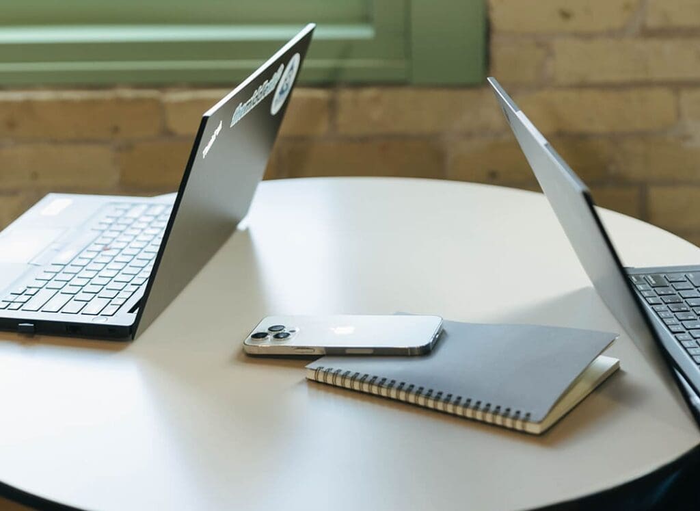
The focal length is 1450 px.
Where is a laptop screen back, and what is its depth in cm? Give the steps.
Pixel: (583, 231)
Edge pixels: (491, 78), (671, 382)
Size in the image = √((671 - 491)² + (382 - 78)²) = 353 px
Real size ≈ 24.7 cm
Distance from the camera = focal length · real size / size in the image = 1450 · 24.7 / 353 = 101.5 cm
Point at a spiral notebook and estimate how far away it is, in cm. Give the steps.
Pixel: (487, 373)
Edge pixels: (306, 375), (618, 365)
Size in the image = √((618 - 306)² + (375 - 365)²) = 312 px
Real size ≈ 21.4 cm
Distance from the camera = focal length · real size / size in the image = 1450 · 21.4 / 312 = 99.5 cm
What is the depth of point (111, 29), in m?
1.676
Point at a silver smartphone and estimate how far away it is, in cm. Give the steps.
Pixel: (344, 336)
Edge pixels: (243, 341), (441, 330)
Size in the image = √((441 - 243)² + (341 - 330)²) = 198 px
Real size ≈ 14.5 cm
Distance from the camera = focal length · real size / size in the image = 1450 · 14.5 / 198 = 106.2 cm
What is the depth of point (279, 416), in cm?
97.4
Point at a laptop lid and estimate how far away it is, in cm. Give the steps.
Pixel: (223, 175)
Edge pixels: (135, 337), (309, 24)
Size in the image = √((309 - 135)² + (337 - 24)²) = 358 px
Real size ≈ 28.9 cm
Distance from the camera = focal length · real size / size in the image = 1450 · 28.9 / 358 = 117.1 cm
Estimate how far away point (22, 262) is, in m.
1.215
